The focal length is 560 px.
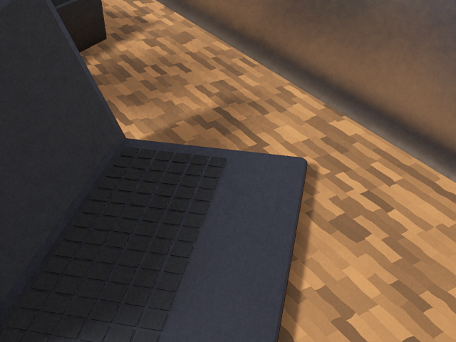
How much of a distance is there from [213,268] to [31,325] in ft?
0.468

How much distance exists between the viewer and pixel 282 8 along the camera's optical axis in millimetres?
761

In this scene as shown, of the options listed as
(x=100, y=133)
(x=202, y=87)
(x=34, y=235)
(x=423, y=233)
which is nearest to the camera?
(x=34, y=235)

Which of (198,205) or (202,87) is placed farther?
(202,87)

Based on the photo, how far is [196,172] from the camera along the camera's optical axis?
0.563m

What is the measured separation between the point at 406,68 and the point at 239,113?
0.651 ft

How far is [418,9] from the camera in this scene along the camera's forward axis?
571 mm

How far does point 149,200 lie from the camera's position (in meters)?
0.527

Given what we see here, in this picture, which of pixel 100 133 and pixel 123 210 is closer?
pixel 123 210

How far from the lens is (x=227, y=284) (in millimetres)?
440

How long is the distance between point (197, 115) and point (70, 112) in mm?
183

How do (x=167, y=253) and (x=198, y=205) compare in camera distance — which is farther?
(x=198, y=205)

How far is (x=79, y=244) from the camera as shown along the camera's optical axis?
18.87 inches

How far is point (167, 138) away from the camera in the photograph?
0.639 meters

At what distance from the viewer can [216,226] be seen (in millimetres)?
497

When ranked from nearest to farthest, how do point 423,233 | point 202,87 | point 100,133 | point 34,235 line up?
point 34,235, point 423,233, point 100,133, point 202,87

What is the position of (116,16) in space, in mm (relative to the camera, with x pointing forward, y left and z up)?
(962, 191, 265)

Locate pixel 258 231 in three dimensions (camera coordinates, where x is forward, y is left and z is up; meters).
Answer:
(0.490, -0.026, -0.053)

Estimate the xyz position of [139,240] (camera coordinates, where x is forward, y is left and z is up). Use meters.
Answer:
(0.481, 0.076, -0.059)

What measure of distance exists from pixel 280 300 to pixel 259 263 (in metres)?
0.042

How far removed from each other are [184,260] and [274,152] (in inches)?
7.82

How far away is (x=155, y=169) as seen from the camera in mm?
566

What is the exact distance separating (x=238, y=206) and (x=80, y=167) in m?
0.154
